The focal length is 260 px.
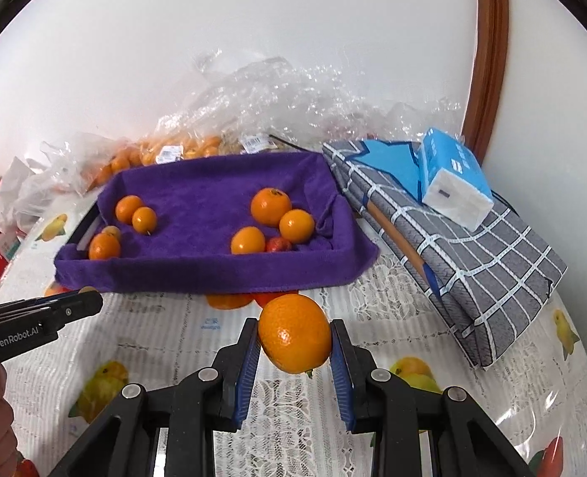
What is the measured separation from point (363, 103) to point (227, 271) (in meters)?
0.405

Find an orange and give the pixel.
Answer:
[295,332]

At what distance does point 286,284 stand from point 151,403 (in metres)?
0.161

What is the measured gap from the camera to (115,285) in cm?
20.6

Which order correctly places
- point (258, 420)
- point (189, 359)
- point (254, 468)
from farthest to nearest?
point (189, 359)
point (258, 420)
point (254, 468)

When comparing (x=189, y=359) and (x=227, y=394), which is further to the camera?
(x=189, y=359)

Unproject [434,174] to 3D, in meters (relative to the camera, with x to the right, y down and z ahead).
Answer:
(0.160, -0.077, 0.256)

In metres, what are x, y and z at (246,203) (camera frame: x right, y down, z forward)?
(-0.058, -0.043, 0.314)

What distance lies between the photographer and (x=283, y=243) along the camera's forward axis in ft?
0.767

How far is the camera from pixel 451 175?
0.240 meters

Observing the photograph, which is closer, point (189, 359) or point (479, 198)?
point (189, 359)

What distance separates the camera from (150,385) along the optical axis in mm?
152

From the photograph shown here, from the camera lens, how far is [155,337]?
0.604ft

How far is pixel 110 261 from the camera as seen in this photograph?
19.8cm

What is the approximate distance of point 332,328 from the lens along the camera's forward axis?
10.9cm

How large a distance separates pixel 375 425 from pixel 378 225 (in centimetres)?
23.1

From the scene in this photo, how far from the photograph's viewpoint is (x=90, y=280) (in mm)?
201

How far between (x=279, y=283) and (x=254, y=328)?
0.356 ft
